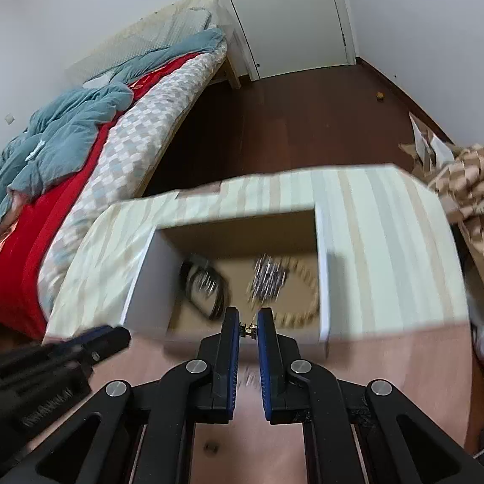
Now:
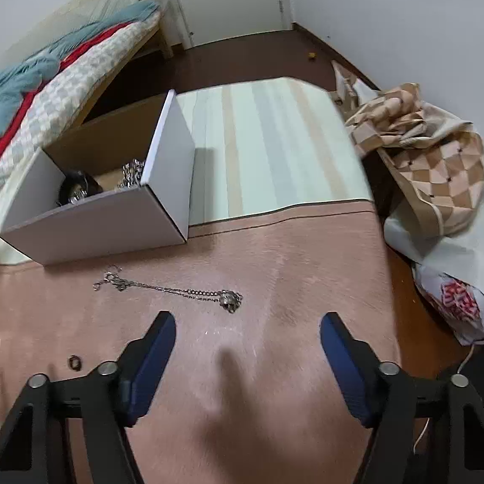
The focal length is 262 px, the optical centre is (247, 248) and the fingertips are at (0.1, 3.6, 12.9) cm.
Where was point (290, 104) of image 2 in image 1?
[408, 211]
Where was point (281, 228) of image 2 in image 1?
[406, 348]
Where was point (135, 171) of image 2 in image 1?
[267, 274]
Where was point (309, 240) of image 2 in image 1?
[425, 357]
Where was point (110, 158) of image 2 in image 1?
[233, 247]
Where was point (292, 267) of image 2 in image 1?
[412, 380]
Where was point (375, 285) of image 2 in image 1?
[464, 391]
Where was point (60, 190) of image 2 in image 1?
[179, 277]
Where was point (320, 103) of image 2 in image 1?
[434, 210]
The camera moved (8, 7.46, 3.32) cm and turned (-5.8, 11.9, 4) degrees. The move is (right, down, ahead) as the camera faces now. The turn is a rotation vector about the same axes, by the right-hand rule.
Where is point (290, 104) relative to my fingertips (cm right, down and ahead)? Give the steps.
In image 1: (408, 211)
Lens distortion: too large to triangulate
Depth ≈ 25.7 cm
Right of the camera ≈ 4.8 cm
Down from the camera ≈ -16.0 cm
From the fingertips = (right, down, depth) - fingertips = (4.8, -16.0, 25.7) - (0.1, 3.6, 12.9) = (4.7, -19.6, 12.8) cm
If I closed now, would that point be between the fingertips? no
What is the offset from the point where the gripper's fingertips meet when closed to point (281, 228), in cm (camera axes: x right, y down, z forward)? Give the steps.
In image 1: (406, 348)
Lens distortion: too large to triangulate
Depth ≈ 19.2 cm
Right of the camera = (x - centre x) × depth / focal length = (281 - 247) × 19.2 / 262 = 2.5 cm
Down from the camera = (y - centre y) × depth / focal length = (228 - 248) × 19.2 / 262 = -1.5 cm
From the fingertips = (right, down, depth) - fingertips = (2.5, -1.5, 19.2) - (0.1, 3.6, 12.9) = (2.4, -5.1, 6.3) cm
If I closed now, would that point be between the fingertips? no
